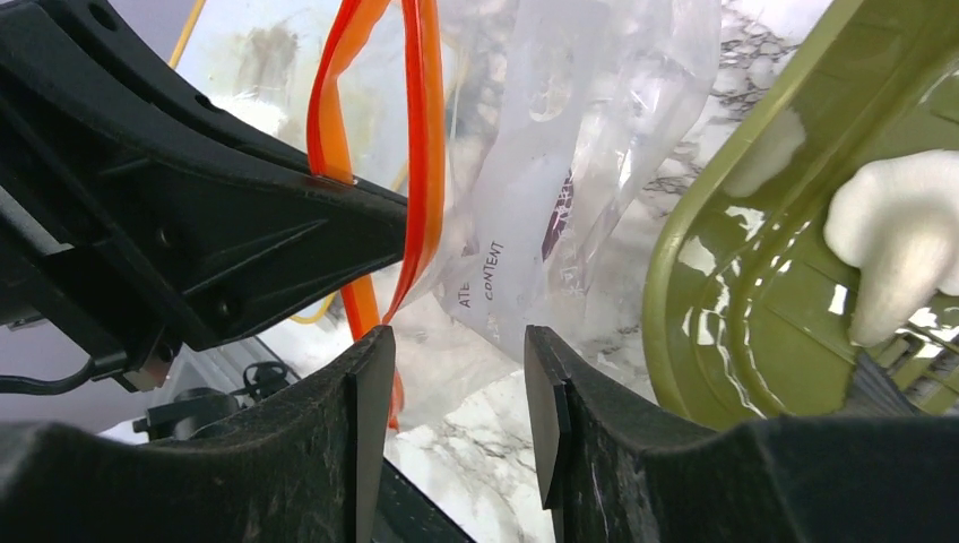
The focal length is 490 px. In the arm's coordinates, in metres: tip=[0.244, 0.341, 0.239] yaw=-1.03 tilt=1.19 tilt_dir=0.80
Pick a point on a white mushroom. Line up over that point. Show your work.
White mushroom: pixel (890, 232)
Spot straight below the gripper: (647, 366)
Error right in the picture ≈ 0.132 m
Error up in the picture ≈ 0.055 m
Picture right, in the arm's axes = (cos(yaw), sin(yaw)) = (cos(-1.03), sin(-1.03)) = (0.515, -0.857)
Picture up, in the arm's axes = (-sin(yaw), cos(yaw)) = (0.857, 0.515)
Move = error right * picture right + error up * picture up = 0.132 * (0.515, -0.857) + 0.055 * (0.857, 0.515) = (0.115, -0.085) m
Target = tip + move = (0.244, 0.341) + (0.115, -0.085) = (0.359, 0.256) m
Length of the move = sqrt(0.115^2 + (-0.085)^2) = 0.143 m
Lined up already (within 0.02 m)? 0.143 >= 0.02, so no
